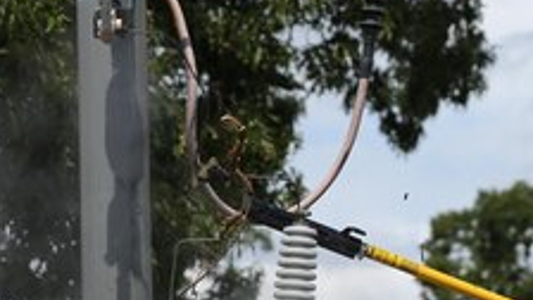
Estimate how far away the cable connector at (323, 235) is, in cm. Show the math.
Edges: (248, 209), (364, 247)
Real span ≈ 32.1 cm
Span in the image = √((364 − 248)² + (247 − 209)²) = 122 px
Focal length ≈ 2240 px
Depth = focal length × real span ÷ span in the image = 2240 × 32.1 ÷ 122 = 589.4 cm
